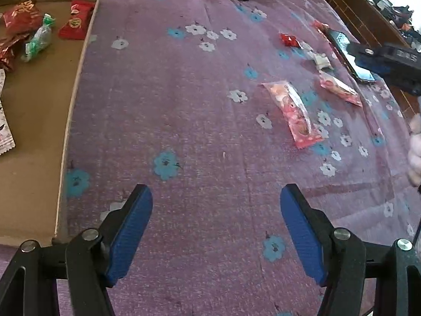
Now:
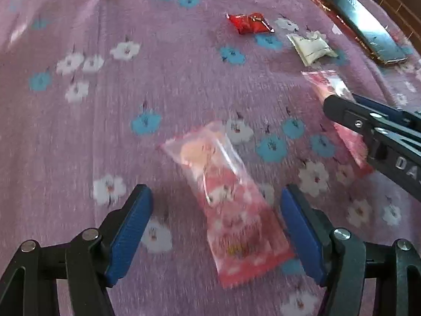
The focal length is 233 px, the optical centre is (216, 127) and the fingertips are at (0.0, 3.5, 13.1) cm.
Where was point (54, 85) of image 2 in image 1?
[189, 38]
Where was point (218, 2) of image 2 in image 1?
[271, 23]
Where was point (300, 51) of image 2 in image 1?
[315, 61]
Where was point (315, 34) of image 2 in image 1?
[323, 54]
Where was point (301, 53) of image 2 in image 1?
[316, 62]
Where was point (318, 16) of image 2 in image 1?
[324, 45]
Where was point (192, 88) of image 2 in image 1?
[268, 64]
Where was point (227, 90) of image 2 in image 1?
[283, 70]
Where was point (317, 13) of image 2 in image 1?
[324, 43]
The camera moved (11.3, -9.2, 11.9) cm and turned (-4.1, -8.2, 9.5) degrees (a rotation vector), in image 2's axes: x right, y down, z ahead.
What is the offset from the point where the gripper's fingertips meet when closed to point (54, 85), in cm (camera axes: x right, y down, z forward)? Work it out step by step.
In image 1: (189, 38)
Lens distortion: too large to triangulate
Depth by eye ≈ 14.8 cm
Right of the camera ≈ -12.7 cm
Down from the camera ≈ -3.2 cm
Offset = (right, down, depth) − fingertips = (-12.7, -3.2, 14.8) − (0.0, 3.5, 13.1) = (-12.7, -6.7, 1.7) cm
Is that point where the fingertips would close? no
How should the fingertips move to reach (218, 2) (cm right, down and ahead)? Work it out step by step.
In image 1: (271, 23)
Lens distortion: too large to triangulate
Depth by eye ≈ 23.0 cm
Right of the camera ≈ 0.2 cm
Down from the camera ≈ -13.7 cm
Offset = (right, down, depth) − fingertips = (0.2, -13.7, 23.0) − (0.0, 3.5, 13.1) = (0.2, -17.2, 9.9) cm
Is that point where the fingertips would close? no
